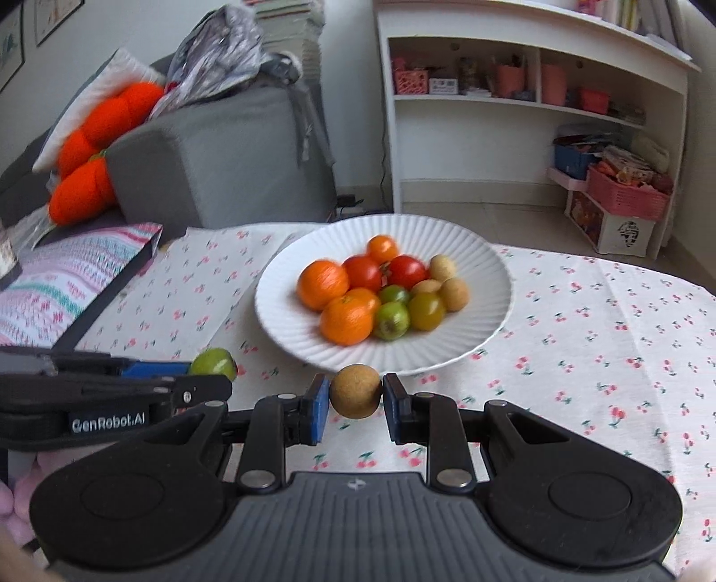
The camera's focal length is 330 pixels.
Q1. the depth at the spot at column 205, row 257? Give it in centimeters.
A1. Maybe 42.0 cm.

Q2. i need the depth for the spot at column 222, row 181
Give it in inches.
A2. Roughly 19.6 in from the viewpoint.

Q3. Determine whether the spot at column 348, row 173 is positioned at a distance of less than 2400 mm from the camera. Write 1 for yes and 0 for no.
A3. 1

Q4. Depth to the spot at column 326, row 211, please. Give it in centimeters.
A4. It's 108.8 cm away.

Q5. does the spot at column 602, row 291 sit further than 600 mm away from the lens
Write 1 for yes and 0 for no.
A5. 0

